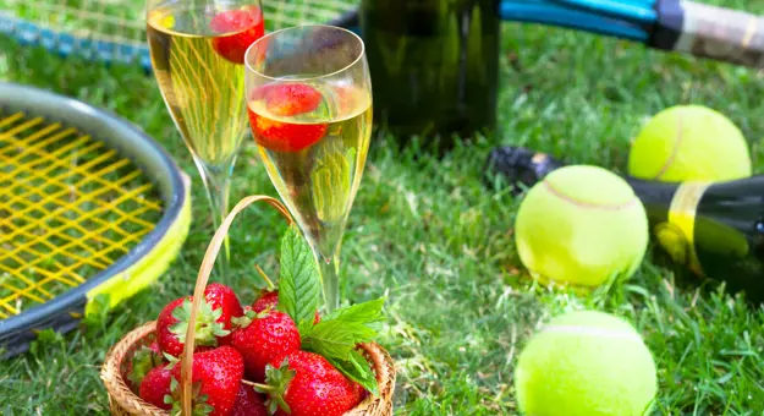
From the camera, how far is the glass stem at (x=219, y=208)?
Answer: 0.824 m
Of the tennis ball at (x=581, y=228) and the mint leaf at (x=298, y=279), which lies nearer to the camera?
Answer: the mint leaf
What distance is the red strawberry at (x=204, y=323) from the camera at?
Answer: 0.672 m
